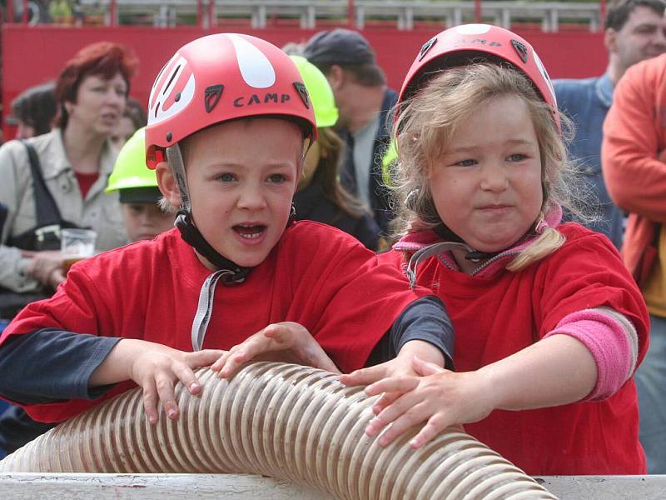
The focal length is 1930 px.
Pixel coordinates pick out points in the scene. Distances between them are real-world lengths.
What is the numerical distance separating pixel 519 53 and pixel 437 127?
362mm

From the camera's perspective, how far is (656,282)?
795cm

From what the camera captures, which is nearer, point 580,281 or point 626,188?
point 580,281

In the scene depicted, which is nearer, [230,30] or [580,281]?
[580,281]

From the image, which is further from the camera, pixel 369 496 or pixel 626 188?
pixel 626 188

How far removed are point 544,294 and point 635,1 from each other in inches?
254

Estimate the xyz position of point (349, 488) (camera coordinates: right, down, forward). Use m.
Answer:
(0.03, 0.45, 3.67)

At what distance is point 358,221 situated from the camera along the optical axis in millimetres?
8532

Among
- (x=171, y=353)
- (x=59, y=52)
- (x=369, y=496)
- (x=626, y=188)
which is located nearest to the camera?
(x=369, y=496)

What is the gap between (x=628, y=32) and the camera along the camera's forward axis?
10.6 m

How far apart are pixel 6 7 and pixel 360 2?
599cm

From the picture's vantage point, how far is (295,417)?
383 centimetres

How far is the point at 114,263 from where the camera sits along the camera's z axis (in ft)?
16.1

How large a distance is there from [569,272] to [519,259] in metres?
0.23

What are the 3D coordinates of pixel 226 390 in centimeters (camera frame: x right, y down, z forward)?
(-22, 29, 403)

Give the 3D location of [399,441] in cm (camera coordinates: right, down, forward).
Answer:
(12, 35, 356)

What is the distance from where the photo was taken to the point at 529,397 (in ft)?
12.8

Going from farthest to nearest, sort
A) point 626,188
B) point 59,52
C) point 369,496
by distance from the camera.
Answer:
point 59,52 > point 626,188 > point 369,496

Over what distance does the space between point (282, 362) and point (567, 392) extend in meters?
0.76

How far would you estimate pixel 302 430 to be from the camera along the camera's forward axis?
12.5 ft

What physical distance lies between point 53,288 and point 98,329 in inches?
187

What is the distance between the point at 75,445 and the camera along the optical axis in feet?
14.5

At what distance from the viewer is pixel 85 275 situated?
483cm
